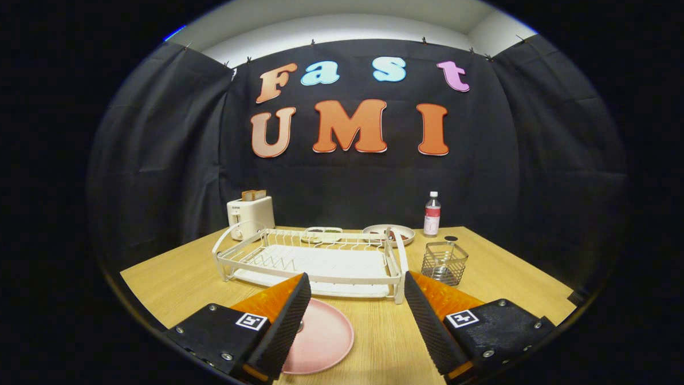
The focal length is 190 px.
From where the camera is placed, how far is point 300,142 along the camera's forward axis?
0.865m

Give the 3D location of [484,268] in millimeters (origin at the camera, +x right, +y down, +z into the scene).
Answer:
(363, 222, 337)

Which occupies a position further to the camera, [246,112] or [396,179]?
[246,112]

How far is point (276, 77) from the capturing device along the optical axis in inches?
33.24

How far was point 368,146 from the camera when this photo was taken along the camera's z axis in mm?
819

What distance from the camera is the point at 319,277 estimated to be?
0.933 feet

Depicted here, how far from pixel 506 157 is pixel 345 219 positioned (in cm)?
92.2

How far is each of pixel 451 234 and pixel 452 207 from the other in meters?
0.192

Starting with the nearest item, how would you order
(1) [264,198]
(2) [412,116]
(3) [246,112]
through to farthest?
1. (1) [264,198]
2. (2) [412,116]
3. (3) [246,112]

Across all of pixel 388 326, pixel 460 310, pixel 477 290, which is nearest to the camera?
pixel 460 310

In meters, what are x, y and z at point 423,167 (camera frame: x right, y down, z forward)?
(0.367, -0.136, 0.792)

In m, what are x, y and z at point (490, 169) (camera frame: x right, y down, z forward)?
(0.733, -0.139, 0.716)

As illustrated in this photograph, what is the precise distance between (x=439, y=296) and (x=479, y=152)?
0.947m

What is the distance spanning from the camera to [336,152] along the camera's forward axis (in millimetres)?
844

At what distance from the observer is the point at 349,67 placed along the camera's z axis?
78.5cm

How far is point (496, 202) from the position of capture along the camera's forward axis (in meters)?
0.706

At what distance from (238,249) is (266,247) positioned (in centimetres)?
13.8

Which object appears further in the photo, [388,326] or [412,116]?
[412,116]

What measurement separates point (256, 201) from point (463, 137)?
97.4cm

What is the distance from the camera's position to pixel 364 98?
2.610 feet

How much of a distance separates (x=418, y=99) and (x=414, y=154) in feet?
1.096

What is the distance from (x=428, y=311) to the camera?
7.6 cm
